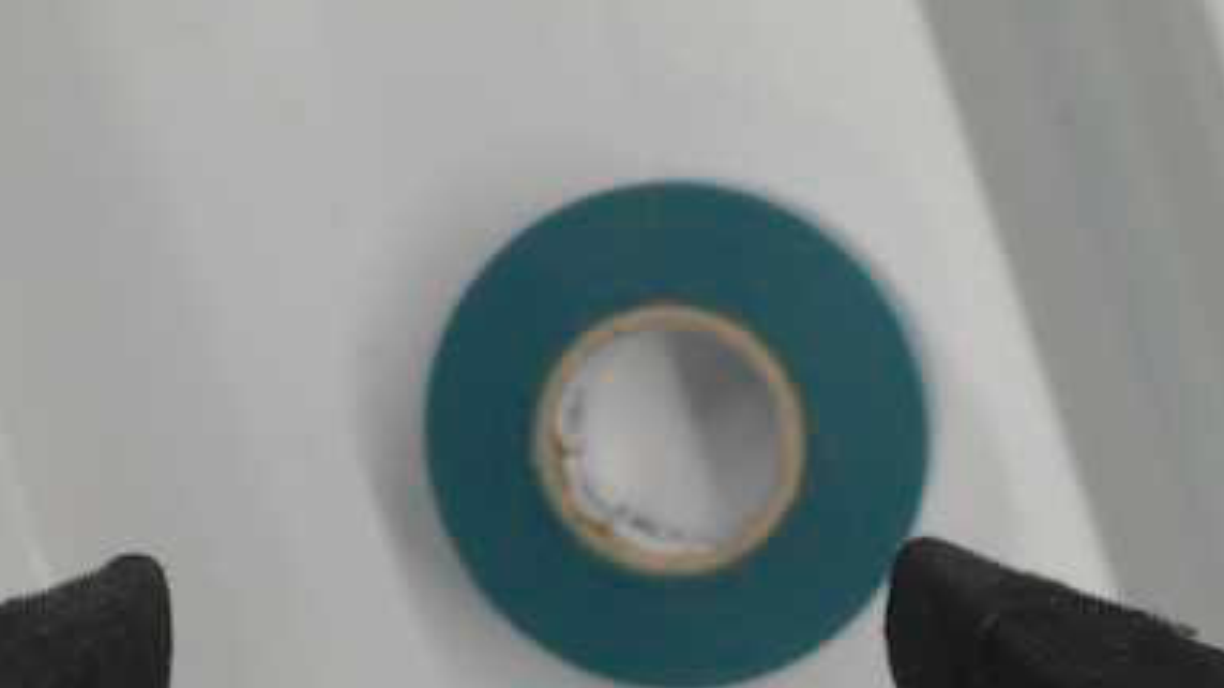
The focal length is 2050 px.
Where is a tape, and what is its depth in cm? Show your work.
Position in the image: (676, 631)
Edge pixels: (425, 435), (930, 435)
Apparent size = 930 − 425 = 505 px
Physical size ≈ 7.0 cm
Distance from the camera = focal length × physical size ÷ apparent size = 2050 × 7.0 ÷ 505 = 28.4 cm
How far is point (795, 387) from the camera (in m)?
0.275
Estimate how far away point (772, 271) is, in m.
0.273
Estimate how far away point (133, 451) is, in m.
0.323
